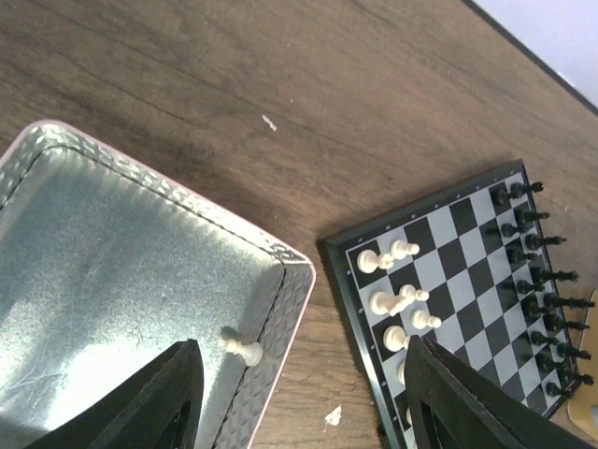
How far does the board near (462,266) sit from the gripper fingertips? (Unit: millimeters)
Close to 295 millimeters.
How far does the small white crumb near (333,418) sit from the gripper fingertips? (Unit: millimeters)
Close to 226 millimeters.
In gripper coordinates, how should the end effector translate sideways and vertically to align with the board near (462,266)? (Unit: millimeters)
To line the gripper up with the board near (462,266) in its own frame, it should move 151 millimeters to the right and 108 millimeters down.
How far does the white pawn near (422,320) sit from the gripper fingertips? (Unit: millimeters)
Close to 237 millimeters.
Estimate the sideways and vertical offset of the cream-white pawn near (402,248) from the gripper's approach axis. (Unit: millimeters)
Aligning the claw with the cream-white pawn near (402,248) in the end effector's frame takes 81 millimeters to the right and 70 millimeters down.
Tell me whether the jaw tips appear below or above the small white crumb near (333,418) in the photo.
In the photo, the jaw tips are above the small white crumb near (333,418).
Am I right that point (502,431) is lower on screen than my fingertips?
Yes.
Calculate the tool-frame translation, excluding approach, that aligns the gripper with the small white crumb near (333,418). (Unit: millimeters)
You'd move 23 millimeters to the right and 186 millimeters down.
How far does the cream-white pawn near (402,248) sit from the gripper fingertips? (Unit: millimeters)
Close to 222 millimeters.
